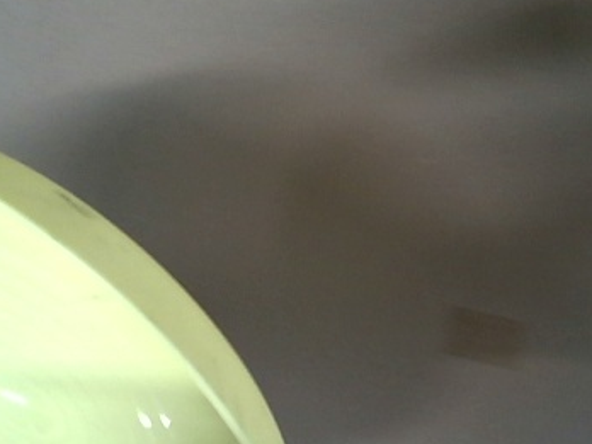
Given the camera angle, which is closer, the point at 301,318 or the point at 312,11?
the point at 312,11

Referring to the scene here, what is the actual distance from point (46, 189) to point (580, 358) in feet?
0.656

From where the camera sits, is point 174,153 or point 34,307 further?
point 174,153

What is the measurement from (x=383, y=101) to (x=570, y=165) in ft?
0.226

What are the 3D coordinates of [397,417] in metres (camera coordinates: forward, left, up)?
(0.289, -0.046, -0.089)

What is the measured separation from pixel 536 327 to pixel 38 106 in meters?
0.238

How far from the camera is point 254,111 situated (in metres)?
0.265

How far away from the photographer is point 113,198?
31.5 centimetres

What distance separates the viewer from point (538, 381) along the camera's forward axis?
9.94 inches

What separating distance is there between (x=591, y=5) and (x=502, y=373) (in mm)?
139

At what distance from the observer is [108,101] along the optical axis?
294 mm

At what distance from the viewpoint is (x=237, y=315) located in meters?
0.308

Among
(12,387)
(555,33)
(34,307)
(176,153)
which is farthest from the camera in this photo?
(176,153)

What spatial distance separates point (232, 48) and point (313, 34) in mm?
35

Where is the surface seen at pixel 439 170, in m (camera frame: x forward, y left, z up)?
(0.240, -0.052, 0.018)

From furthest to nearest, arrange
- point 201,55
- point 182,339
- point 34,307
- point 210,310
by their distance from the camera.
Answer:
1. point 210,310
2. point 201,55
3. point 34,307
4. point 182,339

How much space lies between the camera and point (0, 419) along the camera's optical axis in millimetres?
191

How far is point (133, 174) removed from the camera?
0.304m

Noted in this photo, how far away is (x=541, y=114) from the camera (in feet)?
0.713

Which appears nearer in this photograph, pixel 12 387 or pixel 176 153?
pixel 12 387

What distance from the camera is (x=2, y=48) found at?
0.309 meters

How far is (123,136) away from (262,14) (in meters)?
0.089

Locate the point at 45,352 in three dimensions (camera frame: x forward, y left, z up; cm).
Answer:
(16.7, 6.3, -3.3)
